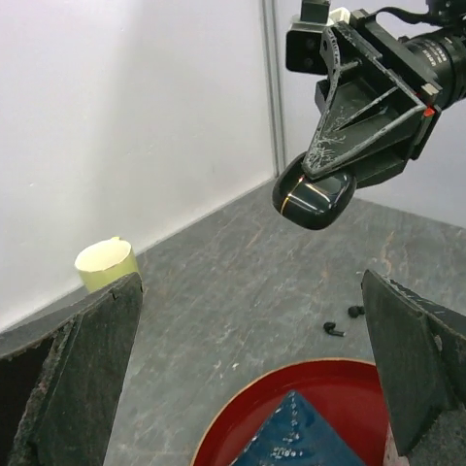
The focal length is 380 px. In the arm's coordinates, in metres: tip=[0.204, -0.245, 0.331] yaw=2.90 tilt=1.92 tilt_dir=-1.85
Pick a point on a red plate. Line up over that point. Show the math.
Red plate: pixel (343, 387)
Going straight down, the gripper lands: below the picture
Error right in the picture ≈ 0.070 m
Error up in the picture ≈ 0.182 m
Picture right, in the arm's axes = (cos(yaw), sin(yaw)) = (cos(2.90), sin(2.90)) = (-0.971, 0.239)
Picture up, in the arm's axes = (-sin(yaw), cos(yaw)) = (-0.239, -0.971)
Move = error right · picture right + error up · picture up = 0.070 · (-0.971, 0.239) + 0.182 · (-0.239, -0.971) = (-0.111, -0.160) m
Goal = tip + move = (0.204, -0.245) + (-0.111, -0.160) = (0.093, -0.405) m
Distance to move = √((-0.111)² + (-0.160)²) = 0.195 m
Already lined up (within 0.02 m)? 0.195 ≥ 0.02, so no
